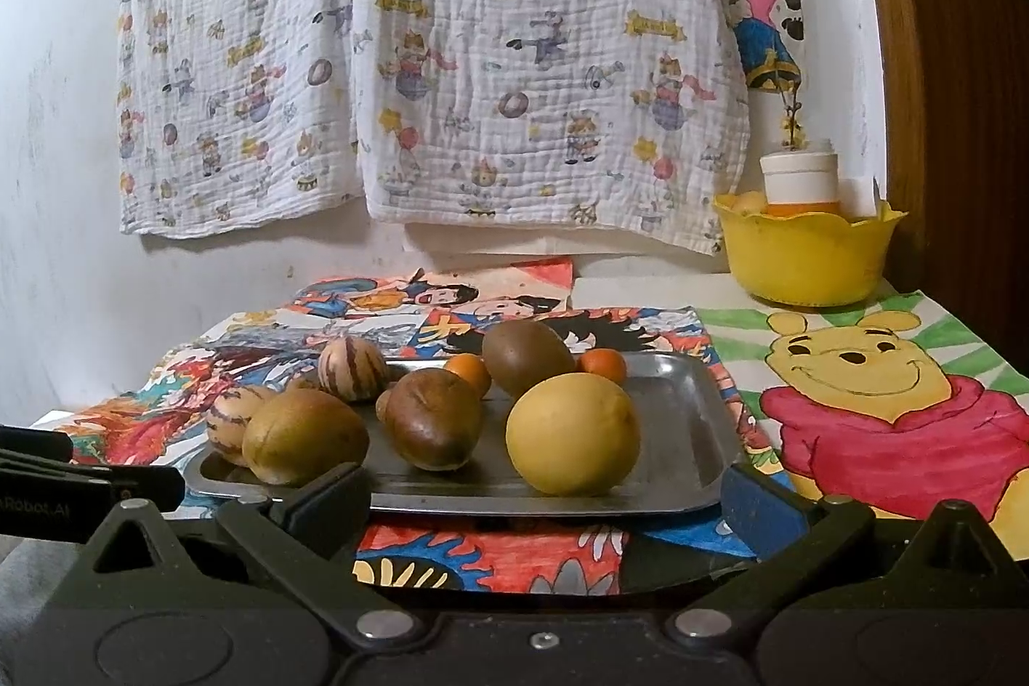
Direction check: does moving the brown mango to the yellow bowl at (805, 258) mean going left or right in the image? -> Right.
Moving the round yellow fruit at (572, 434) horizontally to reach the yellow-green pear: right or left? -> Left.
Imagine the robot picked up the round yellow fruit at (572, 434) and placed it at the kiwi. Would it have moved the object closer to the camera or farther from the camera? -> Farther.
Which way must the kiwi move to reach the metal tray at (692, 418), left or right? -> Right.
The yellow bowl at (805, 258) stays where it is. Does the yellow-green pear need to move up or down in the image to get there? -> Up.
